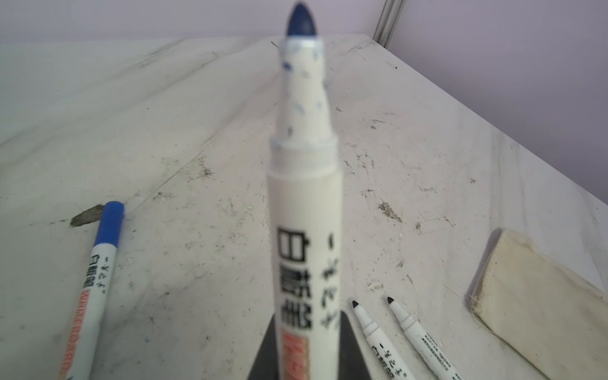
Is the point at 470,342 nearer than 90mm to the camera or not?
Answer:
no
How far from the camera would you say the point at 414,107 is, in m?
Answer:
0.458m
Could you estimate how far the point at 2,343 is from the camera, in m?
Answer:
0.165m
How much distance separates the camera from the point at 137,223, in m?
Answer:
0.224m
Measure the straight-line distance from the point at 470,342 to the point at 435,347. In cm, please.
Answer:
4.1cm
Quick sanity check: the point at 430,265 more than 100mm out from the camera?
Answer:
yes
